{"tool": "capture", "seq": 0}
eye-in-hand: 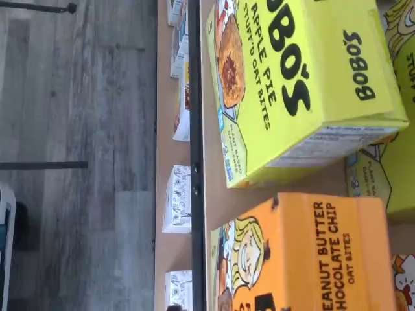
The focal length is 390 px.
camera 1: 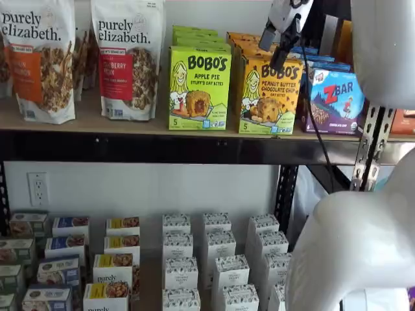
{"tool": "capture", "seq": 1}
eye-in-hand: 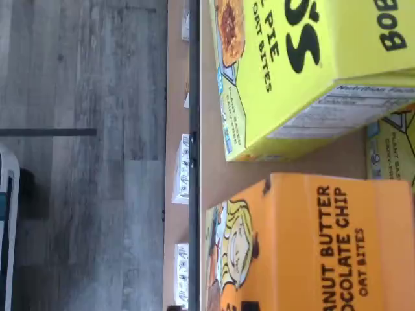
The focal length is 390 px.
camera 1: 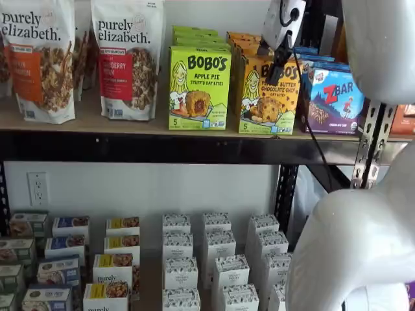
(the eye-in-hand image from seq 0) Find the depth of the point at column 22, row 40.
~42.2 in

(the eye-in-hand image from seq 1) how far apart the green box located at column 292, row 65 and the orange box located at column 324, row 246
~3.1 in

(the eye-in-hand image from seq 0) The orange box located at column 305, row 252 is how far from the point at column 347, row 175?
~7.7 in

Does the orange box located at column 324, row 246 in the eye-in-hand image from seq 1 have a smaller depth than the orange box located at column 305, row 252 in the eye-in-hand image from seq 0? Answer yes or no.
yes

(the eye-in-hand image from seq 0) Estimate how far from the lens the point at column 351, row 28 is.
~7.5 in

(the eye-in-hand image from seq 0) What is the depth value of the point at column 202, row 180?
~12.7 in

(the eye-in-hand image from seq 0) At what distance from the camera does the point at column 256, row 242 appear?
~7.4 in

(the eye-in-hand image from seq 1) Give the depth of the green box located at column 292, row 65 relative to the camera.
~6.5 in

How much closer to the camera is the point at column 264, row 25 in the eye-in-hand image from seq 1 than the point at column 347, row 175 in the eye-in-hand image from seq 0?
5.9 in

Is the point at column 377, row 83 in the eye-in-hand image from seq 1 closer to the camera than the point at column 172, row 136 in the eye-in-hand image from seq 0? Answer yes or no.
yes

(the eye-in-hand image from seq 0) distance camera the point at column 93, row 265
~37.3 in

